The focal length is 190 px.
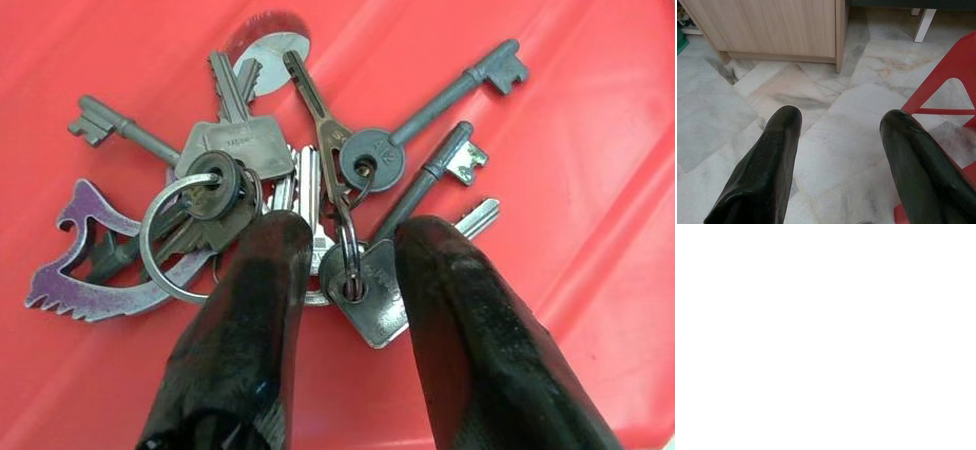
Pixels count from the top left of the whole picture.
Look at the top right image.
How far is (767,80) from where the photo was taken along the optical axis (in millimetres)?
838

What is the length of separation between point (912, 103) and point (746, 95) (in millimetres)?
646

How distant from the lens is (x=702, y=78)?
2.848ft

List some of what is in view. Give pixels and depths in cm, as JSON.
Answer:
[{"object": "marble floor", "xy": [718, 112], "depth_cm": 77.1}]

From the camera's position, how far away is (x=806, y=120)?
72.1 cm

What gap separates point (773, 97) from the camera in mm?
789

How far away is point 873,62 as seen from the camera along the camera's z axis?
0.868 metres

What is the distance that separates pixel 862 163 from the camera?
622mm

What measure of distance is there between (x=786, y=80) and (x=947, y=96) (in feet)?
2.180

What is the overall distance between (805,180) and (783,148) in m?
0.576

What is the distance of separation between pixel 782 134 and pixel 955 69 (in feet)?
1.197

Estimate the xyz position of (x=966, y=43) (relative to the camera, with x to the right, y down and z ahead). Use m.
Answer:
(0.226, -0.113, 0.309)

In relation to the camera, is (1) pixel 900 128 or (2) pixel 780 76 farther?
(2) pixel 780 76

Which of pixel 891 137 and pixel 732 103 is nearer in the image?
pixel 891 137

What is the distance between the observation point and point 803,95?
0.787 metres

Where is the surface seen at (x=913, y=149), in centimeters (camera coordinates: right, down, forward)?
(3.1, 1.4, 6.9)

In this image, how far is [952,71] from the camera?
0.340 metres

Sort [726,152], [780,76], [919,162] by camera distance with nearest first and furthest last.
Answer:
[919,162] → [726,152] → [780,76]
